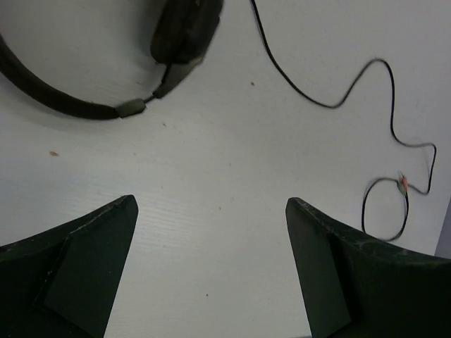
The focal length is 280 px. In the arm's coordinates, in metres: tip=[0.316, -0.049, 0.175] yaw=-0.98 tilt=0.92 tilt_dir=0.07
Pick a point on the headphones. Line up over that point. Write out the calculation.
Headphones: pixel (188, 22)
Going straight down, the gripper lands at: (132, 171)
Offset right in the image: about 0.027 m
Offset up in the image: about 0.124 m
Image right, in the arm's axes = (cos(yaw), sin(yaw)) = (cos(-0.98), sin(-0.98)) = (0.557, -0.830)
Image up, in the arm's axes = (-sin(yaw), cos(yaw)) = (0.830, 0.557)
Move = offset right * image right + offset up * image up = 0.027 * (0.557, -0.830) + 0.124 * (0.830, 0.557) = (0.118, 0.047) m
Target = tip + move = (0.316, -0.049) + (0.118, 0.047) = (0.434, -0.002) m
Length of the move = sqrt(0.118^2 + 0.047^2) = 0.127 m
Already lined up (within 0.02 m)? 0.127 >= 0.02, so no
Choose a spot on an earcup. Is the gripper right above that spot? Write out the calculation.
Earcup: pixel (171, 29)
Going straight down, the gripper lands at: (132, 171)
Offset right in the image: about 0.017 m
Offset up in the image: about 0.120 m
Image right, in the arm's axes = (cos(yaw), sin(yaw)) = (cos(-0.98), sin(-0.98)) = (0.557, -0.830)
Image up, in the arm's axes = (-sin(yaw), cos(yaw)) = (0.830, 0.557)
Move = offset right * image right + offset up * image up = 0.017 * (0.557, -0.830) + 0.120 * (0.830, 0.557) = (0.109, 0.053) m
Target = tip + move = (0.316, -0.049) + (0.109, 0.053) = (0.425, 0.004) m
Length of the move = sqrt(0.109^2 + 0.053^2) = 0.121 m
Lined up (within 0.02 m)? 0.121 >= 0.02, so no
